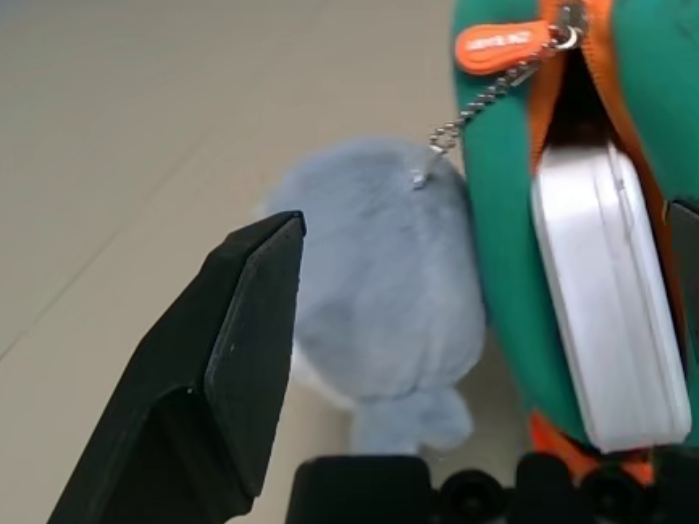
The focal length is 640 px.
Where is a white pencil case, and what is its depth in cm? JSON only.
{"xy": [607, 295], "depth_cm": 17.1}
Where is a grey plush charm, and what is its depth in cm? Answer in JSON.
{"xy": [383, 282], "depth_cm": 18.7}
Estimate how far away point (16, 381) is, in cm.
38.7
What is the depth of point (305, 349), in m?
0.184
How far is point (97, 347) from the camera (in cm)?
39.9
